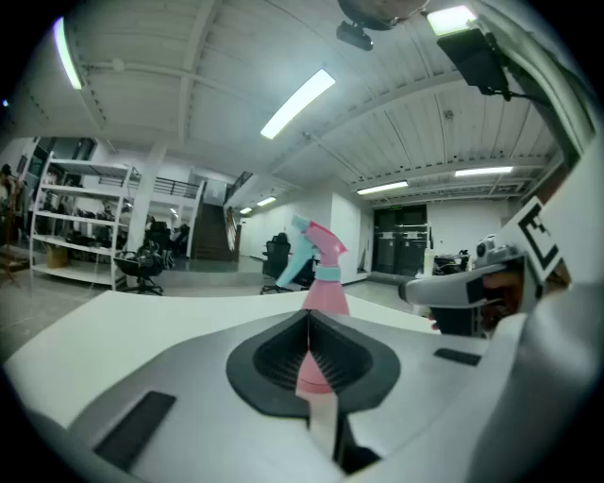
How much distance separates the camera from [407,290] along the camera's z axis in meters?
0.127

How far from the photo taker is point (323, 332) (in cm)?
8.4

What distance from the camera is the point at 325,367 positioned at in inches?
3.14

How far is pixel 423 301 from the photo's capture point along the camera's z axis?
0.362 feet

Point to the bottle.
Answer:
[326, 281]

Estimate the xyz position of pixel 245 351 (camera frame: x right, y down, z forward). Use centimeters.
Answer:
(-2.7, 5.2, 5.4)

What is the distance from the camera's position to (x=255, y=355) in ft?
0.176

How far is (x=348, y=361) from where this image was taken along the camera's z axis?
0.203 ft

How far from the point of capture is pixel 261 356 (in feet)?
0.190

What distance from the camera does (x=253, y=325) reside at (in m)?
0.078

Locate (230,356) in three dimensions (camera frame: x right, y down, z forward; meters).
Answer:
(-0.033, 0.052, 0.050)
